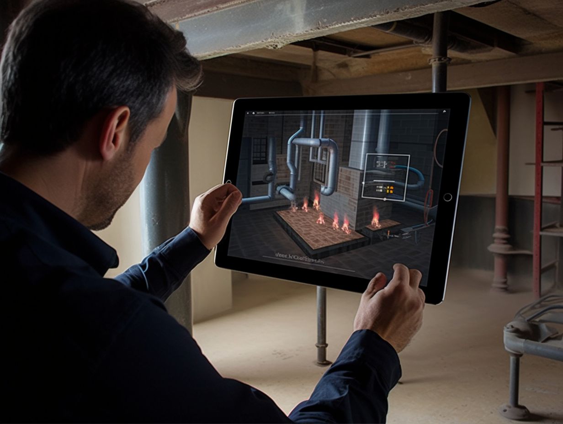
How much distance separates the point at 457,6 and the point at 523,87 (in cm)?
412

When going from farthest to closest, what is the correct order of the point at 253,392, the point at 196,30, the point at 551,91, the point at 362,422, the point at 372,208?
the point at 551,91
the point at 196,30
the point at 372,208
the point at 362,422
the point at 253,392

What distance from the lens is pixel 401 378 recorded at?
10.5ft

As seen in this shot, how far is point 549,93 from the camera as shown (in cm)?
512

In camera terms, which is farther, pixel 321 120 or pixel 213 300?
pixel 213 300

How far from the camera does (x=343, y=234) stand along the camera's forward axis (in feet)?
3.92

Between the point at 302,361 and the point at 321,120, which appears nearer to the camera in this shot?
the point at 321,120

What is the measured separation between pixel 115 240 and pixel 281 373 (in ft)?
5.30

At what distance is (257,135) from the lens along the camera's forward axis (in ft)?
4.30

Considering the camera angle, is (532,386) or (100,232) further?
(100,232)

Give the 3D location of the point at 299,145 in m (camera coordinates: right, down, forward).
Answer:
(0.04, -0.16, 1.29)

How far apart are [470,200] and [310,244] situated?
484 cm

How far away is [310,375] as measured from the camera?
3.29 metres

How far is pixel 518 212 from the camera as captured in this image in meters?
5.20

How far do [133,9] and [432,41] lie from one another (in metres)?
2.44

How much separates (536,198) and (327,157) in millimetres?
3756

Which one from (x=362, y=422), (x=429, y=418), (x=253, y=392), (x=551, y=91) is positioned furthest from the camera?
(x=551, y=91)

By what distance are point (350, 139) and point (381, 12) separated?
0.63 metres

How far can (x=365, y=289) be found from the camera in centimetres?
111

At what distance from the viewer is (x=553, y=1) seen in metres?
2.62

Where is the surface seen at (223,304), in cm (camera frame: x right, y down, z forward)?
(-51, 80, 472)

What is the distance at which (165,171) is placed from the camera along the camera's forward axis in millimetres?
2498

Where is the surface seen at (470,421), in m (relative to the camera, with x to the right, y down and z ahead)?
(0.93, 1.03, 2.65)
